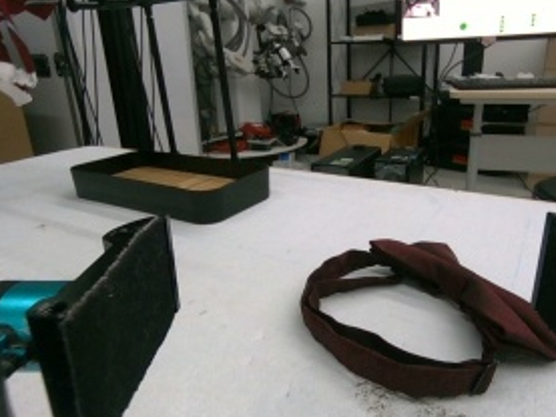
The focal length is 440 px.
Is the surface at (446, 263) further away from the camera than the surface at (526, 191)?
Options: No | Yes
No
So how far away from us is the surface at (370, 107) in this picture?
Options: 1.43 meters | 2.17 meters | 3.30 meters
3.30 meters
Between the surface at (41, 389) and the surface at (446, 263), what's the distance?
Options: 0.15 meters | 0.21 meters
0.21 meters
